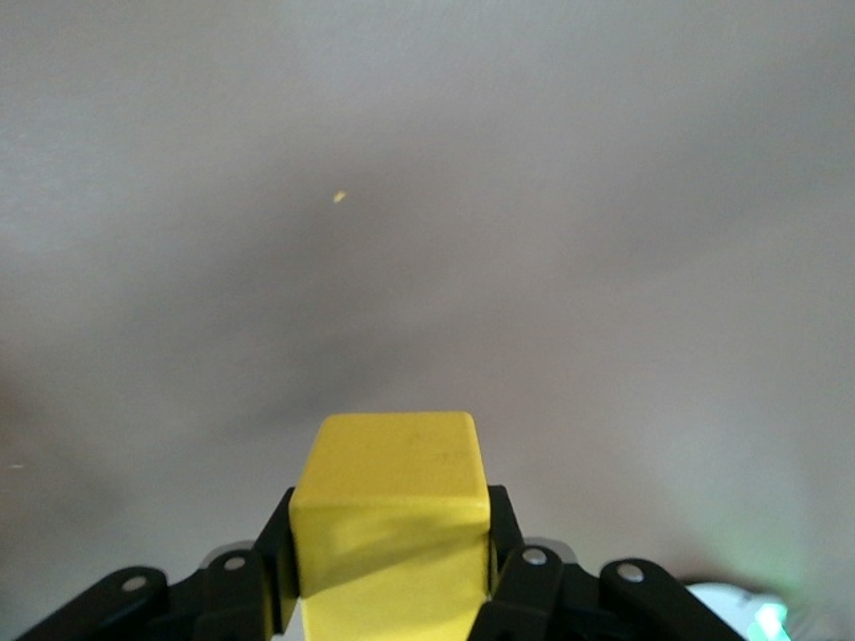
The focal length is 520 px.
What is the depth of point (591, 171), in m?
0.309
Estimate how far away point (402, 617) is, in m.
0.132
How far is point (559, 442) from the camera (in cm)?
39.9
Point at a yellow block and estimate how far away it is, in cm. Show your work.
Location: (390, 501)
Edges: (291, 526), (488, 526)
Span in pixels = 488 - 291 = 197 px
Physical span ≈ 4.8 cm
Depth = focal length · physical span / span in pixels = 520 · 4.8 / 197 = 12.7 cm
